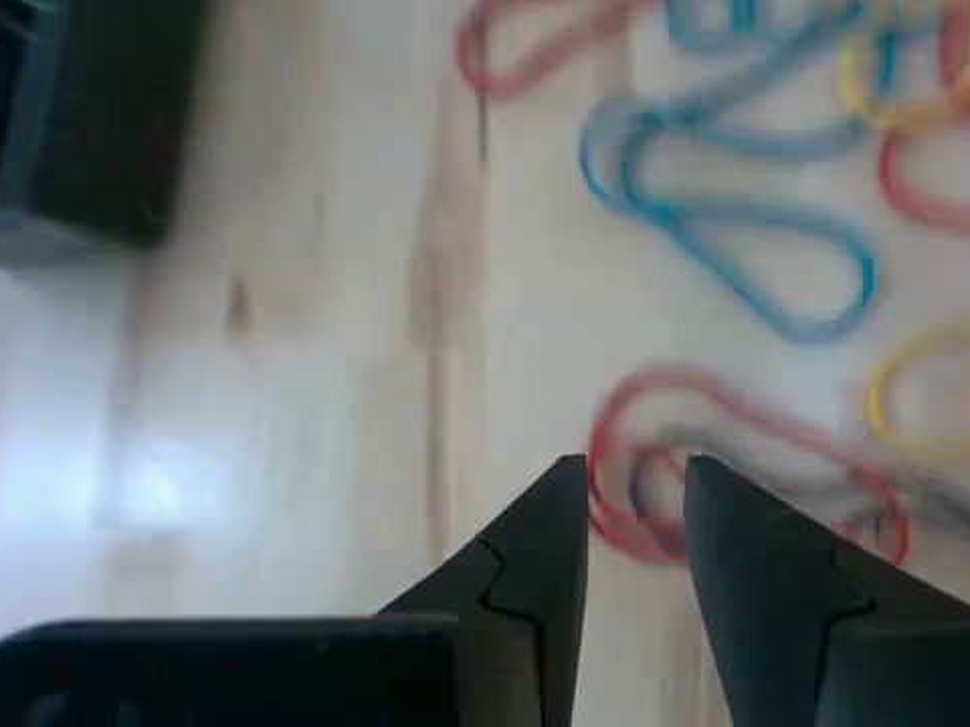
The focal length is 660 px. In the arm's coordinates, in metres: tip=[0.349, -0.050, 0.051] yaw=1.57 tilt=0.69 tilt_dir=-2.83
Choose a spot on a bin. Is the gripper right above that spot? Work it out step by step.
Bin: pixel (47, 112)
Where the gripper would land: (672, 509)
Error right in the image: about -0.151 m
Error up in the image: about 0.101 m
Image right, in the arm's axes = (cos(yaw), sin(yaw)) = (cos(1.57), sin(1.57)) = (0.001, 1.000)
Image up, in the arm's axes = (-sin(yaw), cos(yaw)) = (-1.000, 0.001)
Move = error right * image right + error up * image up = -0.151 * (0.001, 1.000) + 0.101 * (-1.000, 0.001) = (-0.101, -0.151) m
New position = tip + move = (0.349, -0.050) + (-0.101, -0.151) = (0.248, -0.201) m
Length of the move = sqrt((-0.101)^2 + (-0.151)^2) = 0.182 m
Lined up (within 0.02 m)? 0.182 >= 0.02, so no
